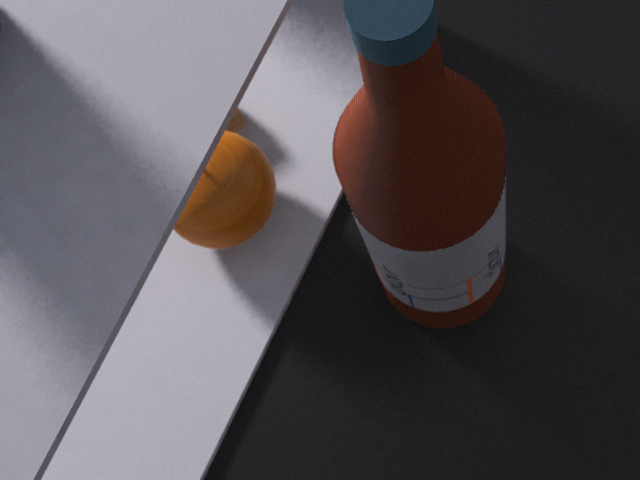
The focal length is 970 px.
Figure out whether pixel 38,190 or pixel 230,364 is nearer the camera.
pixel 38,190
Figure out whether the bottle seen at 422,167 or pixel 153,453 is nearer the camera.
bottle seen at 422,167
Tell me how far into the scene pixel 489,162 sits, measured from the camera. Use inches. Roughly is fine.
16
Depth reading at pixel 443,131 in inches? Roughly is fine.
15
Please report the distance between the lens and pixel 365,203. Use inches. Roughly is fine.
16
Judging from the image, how far is pixel 443,131 from pixel 230,364 in inches? Roughly is fine.
11
How far are pixel 7,256 and the bottle seen at 422,167 from each other in inches? Roughly is fine.
7
